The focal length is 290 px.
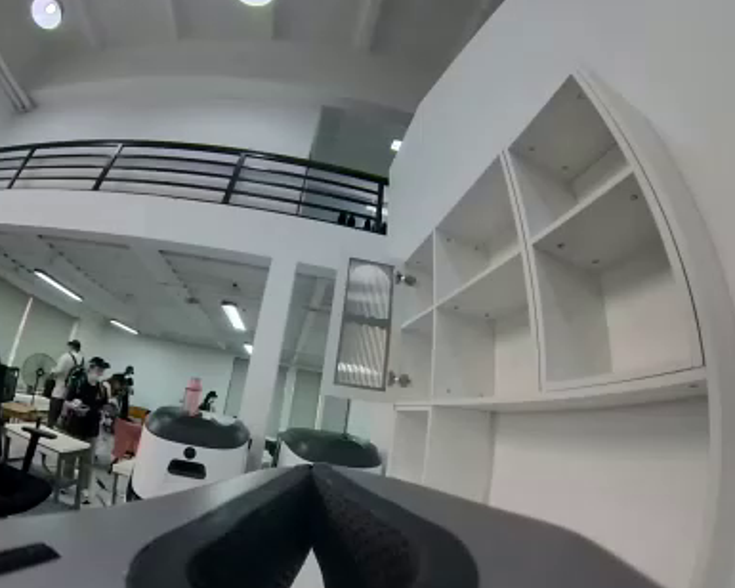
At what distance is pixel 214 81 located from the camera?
3.150 meters

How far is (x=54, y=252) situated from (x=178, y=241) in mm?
2922

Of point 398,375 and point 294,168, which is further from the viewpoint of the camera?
point 294,168

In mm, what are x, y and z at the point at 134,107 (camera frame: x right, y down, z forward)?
(-3221, -2865, 3004)

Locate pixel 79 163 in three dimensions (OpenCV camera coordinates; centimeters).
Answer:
(-342.7, -176.1, 234.4)

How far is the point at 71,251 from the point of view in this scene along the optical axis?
106.70 inches

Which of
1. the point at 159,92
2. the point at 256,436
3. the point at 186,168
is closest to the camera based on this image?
the point at 256,436

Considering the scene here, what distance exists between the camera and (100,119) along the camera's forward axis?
9.191 feet

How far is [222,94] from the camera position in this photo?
3.340 metres

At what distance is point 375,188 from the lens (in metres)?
3.249

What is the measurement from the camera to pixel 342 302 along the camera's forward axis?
47.56 inches

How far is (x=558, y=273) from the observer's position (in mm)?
605

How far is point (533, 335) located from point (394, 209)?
2300 mm

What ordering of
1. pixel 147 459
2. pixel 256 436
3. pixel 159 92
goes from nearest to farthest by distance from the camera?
pixel 147 459 < pixel 256 436 < pixel 159 92

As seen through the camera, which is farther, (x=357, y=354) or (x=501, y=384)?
(x=357, y=354)

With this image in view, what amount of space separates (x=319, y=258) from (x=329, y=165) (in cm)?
128.3

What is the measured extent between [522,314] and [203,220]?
248.1 cm

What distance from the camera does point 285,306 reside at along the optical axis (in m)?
2.216

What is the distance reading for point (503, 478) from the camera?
79.4cm

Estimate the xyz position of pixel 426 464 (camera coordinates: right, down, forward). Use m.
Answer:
(0.193, 0.504, 0.784)

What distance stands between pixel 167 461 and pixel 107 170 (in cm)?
329.6

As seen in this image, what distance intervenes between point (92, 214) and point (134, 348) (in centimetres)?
502.5

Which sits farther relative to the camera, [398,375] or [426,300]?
[426,300]
